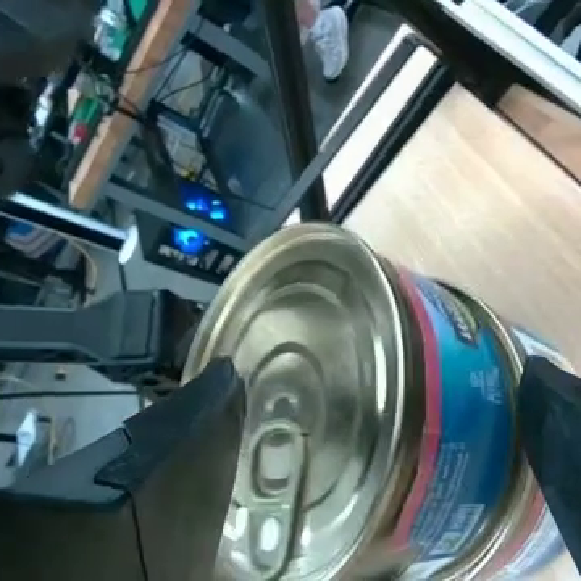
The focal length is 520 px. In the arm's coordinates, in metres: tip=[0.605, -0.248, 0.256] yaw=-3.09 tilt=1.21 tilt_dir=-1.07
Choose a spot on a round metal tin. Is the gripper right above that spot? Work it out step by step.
Round metal tin: pixel (302, 317)
Spot straight below the gripper: (379, 386)
Error right in the picture ≈ -0.007 m
Error up in the picture ≈ 0.014 m
Picture right, in the arm's axes = (cos(yaw), sin(yaw)) = (cos(-3.09), sin(-3.09)) = (-0.999, -0.052)
Picture up, in the arm's axes = (-sin(yaw), cos(yaw)) = (0.052, -0.999)
Move = error right · picture right + error up · picture up = -0.007 · (-0.999, -0.052) + 0.014 · (0.052, -0.999) = (0.008, -0.014) m
New position = tip + move = (0.605, -0.248) + (0.008, -0.014) = (0.613, -0.262) m
Distance to move = √(0.008² + (-0.014)²) = 0.016 m
Lined up (within 0.02 m)? 0.016 < 0.02, so yes
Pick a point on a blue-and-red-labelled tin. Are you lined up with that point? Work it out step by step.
Blue-and-red-labelled tin: pixel (384, 489)
Spot straight below the gripper: (379, 386)
Error right in the picture ≈ 0.005 m
Error up in the picture ≈ -0.023 m
Picture right, in the arm's axes = (cos(yaw), sin(yaw)) = (cos(-3.09), sin(-3.09)) = (-0.999, -0.052)
Picture up, in the arm's axes = (-sin(yaw), cos(yaw)) = (0.052, -0.999)
Move = error right · picture right + error up · picture up = 0.005 · (-0.999, -0.052) + (-0.023) · (0.052, -0.999) = (-0.006, 0.023) m
New position = tip + move = (0.605, -0.248) + (-0.006, 0.023) = (0.599, -0.225) m
Distance to move = √((-0.006)² + 0.023²) = 0.024 m
Lined up (within 0.02 m)? 0.024 ≥ 0.02, so no
